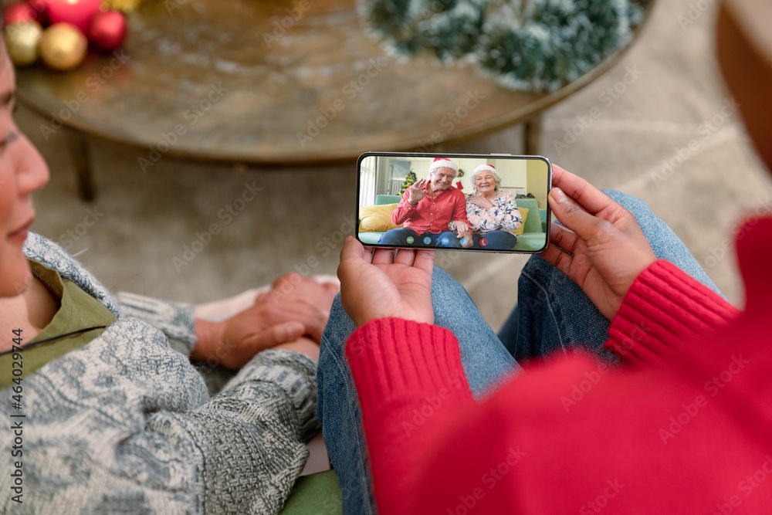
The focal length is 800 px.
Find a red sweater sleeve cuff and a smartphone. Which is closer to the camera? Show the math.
Red sweater sleeve cuff: at (664, 314), depth ≈ 60.0 cm
Smartphone: at (453, 201), depth ≈ 67.7 cm
Depths: 60.0 < 67.7
Closer to the camera: red sweater sleeve cuff
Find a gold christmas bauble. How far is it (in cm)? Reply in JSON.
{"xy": [62, 46], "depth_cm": 100.1}
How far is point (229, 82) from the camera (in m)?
1.03
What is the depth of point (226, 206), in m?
1.20
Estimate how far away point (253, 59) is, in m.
1.06
